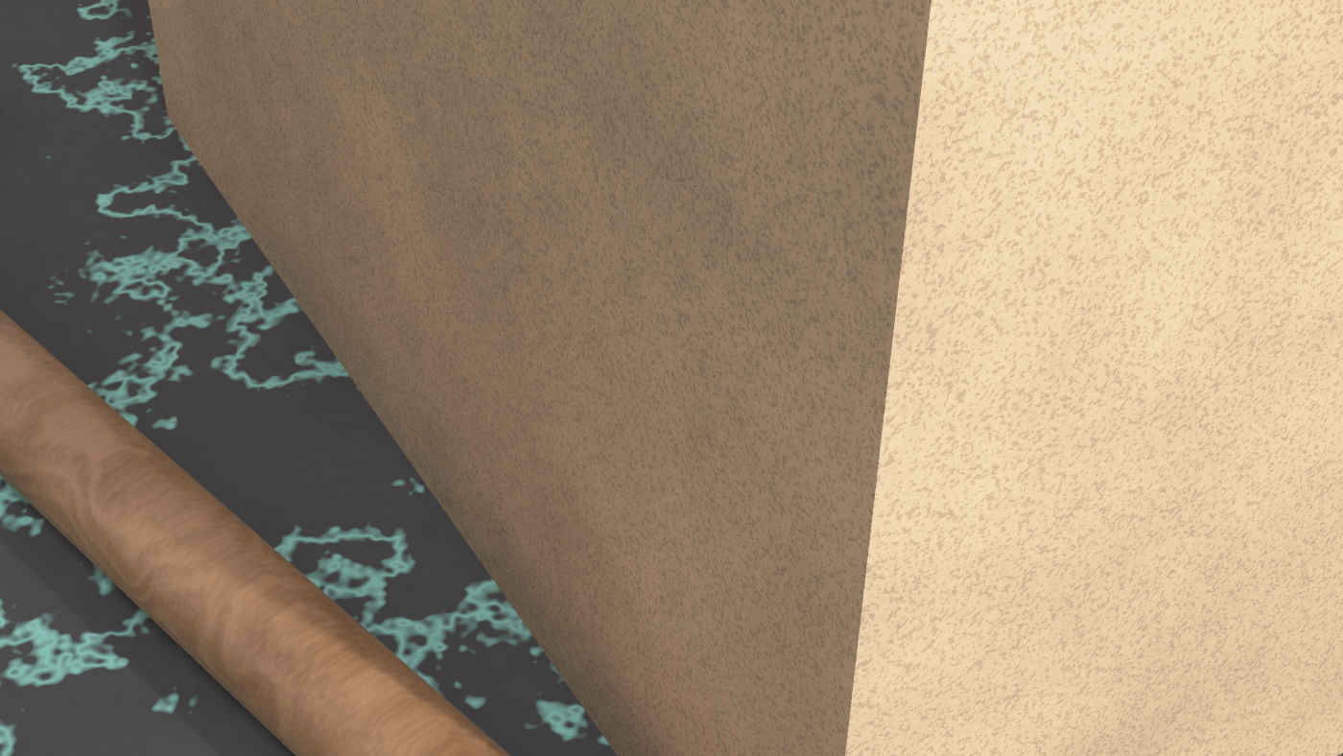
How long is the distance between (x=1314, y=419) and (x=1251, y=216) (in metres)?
0.05

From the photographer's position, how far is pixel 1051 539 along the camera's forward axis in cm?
29.7

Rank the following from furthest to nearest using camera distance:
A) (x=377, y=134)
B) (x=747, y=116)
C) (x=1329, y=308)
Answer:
(x=377, y=134) → (x=1329, y=308) → (x=747, y=116)

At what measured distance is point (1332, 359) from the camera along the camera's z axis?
0.31 metres

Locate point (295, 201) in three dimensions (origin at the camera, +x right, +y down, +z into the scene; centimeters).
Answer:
(-8.1, -3.8, 46.2)

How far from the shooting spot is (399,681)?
1.228 ft

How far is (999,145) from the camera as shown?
240mm

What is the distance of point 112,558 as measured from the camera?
15.95 inches

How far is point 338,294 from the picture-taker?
457 millimetres

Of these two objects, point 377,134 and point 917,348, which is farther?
point 377,134

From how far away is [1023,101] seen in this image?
23.7 centimetres

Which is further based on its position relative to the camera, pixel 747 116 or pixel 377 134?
pixel 377 134

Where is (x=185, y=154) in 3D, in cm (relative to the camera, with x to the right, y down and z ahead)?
(-12.1, -5.6, 53.1)

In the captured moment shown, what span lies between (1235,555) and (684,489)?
3.37 inches

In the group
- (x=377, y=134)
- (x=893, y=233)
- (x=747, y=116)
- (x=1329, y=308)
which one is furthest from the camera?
(x=377, y=134)

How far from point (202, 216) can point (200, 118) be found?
2.4 cm

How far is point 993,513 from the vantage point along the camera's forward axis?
0.28m

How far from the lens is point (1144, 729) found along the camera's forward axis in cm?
34.8

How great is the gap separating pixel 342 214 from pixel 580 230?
12.2 cm

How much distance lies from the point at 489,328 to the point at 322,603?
60 mm

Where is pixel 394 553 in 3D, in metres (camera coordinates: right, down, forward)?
(-0.056, 0.035, 0.431)

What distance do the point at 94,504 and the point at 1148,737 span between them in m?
0.20
